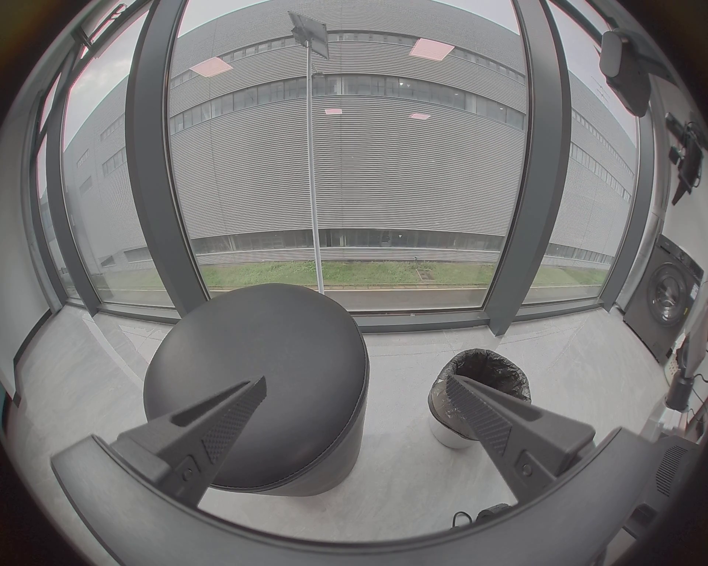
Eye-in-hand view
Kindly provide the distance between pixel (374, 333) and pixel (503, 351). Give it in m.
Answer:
0.585 metres
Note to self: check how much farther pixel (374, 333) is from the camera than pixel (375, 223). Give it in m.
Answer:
0.145 metres
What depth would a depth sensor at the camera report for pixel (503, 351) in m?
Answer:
0.681 metres
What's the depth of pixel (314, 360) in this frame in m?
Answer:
0.189 metres
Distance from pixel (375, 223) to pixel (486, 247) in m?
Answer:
0.486 metres
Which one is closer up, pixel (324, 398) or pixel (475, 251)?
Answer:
Pixel (324, 398)
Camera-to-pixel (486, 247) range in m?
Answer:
0.692 metres
